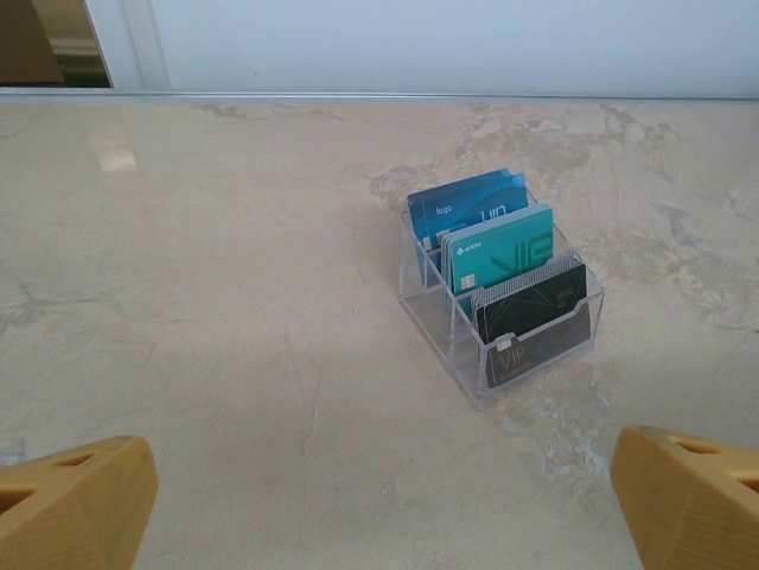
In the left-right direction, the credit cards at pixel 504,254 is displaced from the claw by 8.2 cm right.
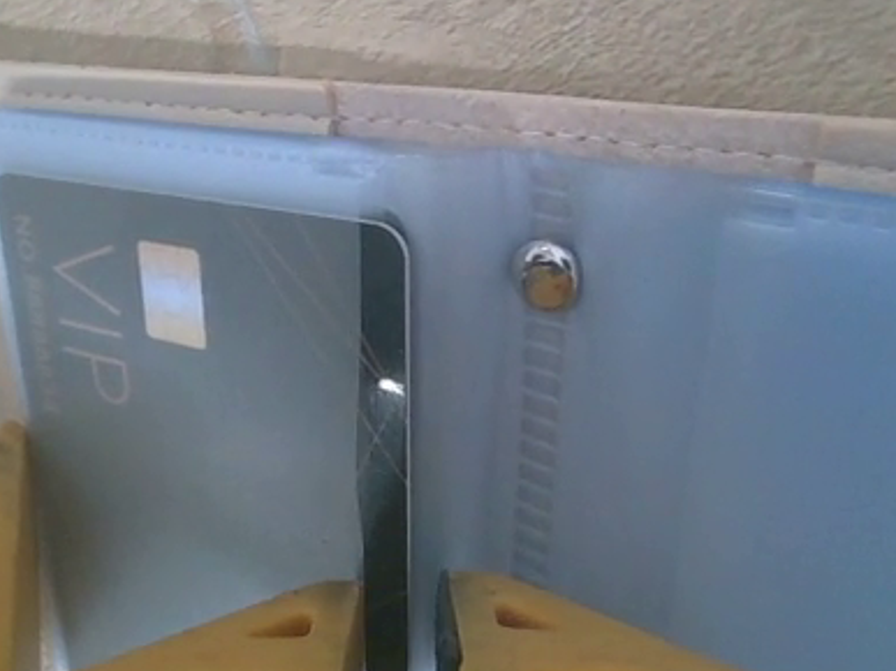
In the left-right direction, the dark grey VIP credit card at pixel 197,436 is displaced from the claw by 2.4 cm left.
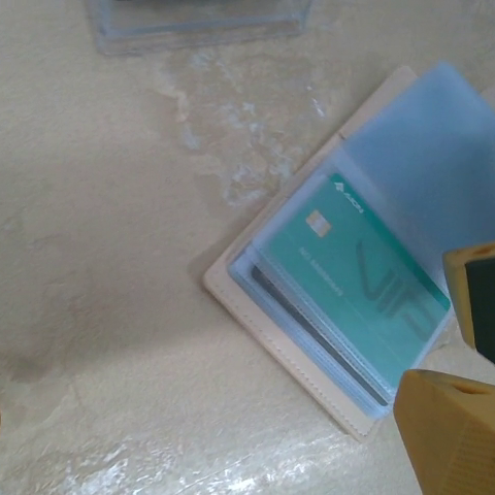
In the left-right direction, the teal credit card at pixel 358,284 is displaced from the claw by 7.5 cm right.
